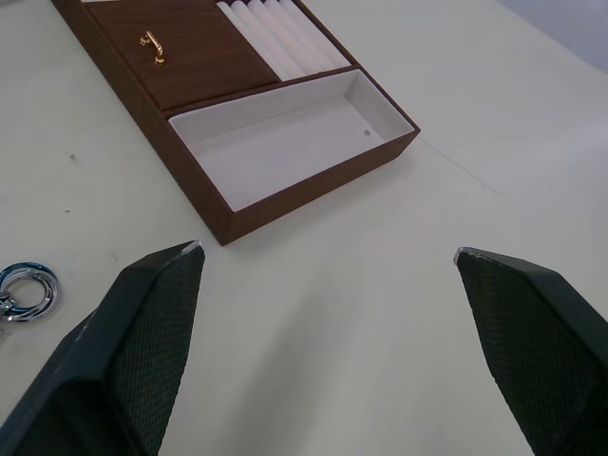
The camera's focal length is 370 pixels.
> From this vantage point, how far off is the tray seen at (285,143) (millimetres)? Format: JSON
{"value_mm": 221}
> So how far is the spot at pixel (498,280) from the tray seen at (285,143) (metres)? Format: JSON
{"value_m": 0.161}
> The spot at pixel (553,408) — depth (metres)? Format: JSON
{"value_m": 0.065}
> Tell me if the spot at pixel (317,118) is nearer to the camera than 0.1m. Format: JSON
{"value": false}
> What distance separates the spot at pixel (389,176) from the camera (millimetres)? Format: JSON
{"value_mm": 233}
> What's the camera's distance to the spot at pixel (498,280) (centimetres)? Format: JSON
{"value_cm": 8.2}
